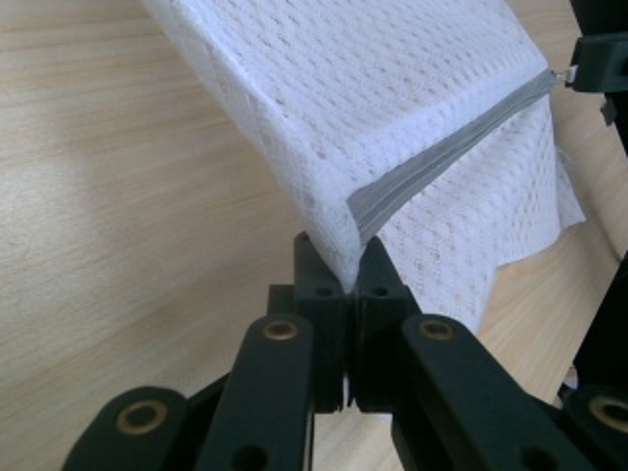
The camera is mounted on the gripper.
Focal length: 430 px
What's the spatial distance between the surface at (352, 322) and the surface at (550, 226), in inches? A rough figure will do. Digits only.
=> 10
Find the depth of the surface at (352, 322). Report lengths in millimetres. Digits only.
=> 83
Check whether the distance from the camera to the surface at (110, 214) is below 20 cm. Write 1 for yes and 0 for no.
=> 1
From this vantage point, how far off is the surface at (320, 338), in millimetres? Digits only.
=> 78
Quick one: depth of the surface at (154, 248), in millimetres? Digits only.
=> 113
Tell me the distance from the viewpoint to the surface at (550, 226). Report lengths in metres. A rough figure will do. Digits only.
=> 0.28
